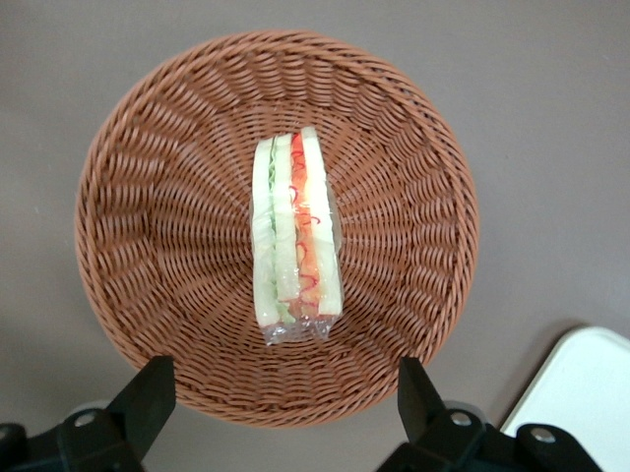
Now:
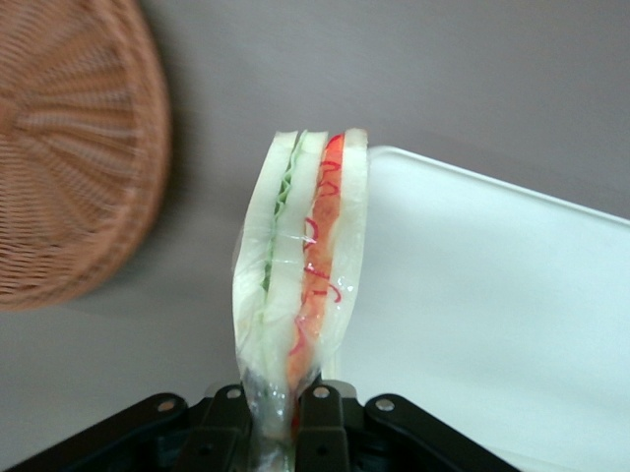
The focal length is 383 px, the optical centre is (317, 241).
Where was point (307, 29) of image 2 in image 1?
[559, 222]
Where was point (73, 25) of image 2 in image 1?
[380, 183]
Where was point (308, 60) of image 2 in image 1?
[552, 246]
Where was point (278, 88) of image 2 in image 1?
[521, 262]
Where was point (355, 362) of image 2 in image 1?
out of view
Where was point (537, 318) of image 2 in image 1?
out of view
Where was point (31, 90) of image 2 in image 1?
hidden
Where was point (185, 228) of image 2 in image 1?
hidden
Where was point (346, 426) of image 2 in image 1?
on the gripper
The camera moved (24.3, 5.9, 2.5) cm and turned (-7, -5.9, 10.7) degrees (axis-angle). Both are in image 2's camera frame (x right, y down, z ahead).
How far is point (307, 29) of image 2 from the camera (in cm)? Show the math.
Match in image 1: (559, 222)
Lens distortion: small
With the camera's turn undone = (559, 222) rotated by (7, 5.9, -10.7) degrees = (611, 118)
Parallax in x = 611 - 307 = 304 px
Pixels from centre = 611 - 317 = 294 px
Depth = (focal length * move right - pixels from centre * move ahead) / parallax = (383 * 24.3 - 294 * 2.5) / 304 = (9306.9 - 735) / 304 = 8571.9 / 304 = 28.2 cm
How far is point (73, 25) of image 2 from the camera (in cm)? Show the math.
Match in image 1: (380, 183)
Lens distortion: small
With the camera's turn undone = (380, 183) rotated by (7, 5.9, -10.7) degrees = (406, 117)
Parallax in x = 406 - 73 = 333 px
Pixels from centre = 406 - 317 = 89 px
Depth = (focal length * move right - pixels from centre * move ahead) / parallax = (383 * 24.3 - 89 * 2.5) / 333 = (9306.9 - 222.5) / 333 = 9084.4 / 333 = 27.3 cm
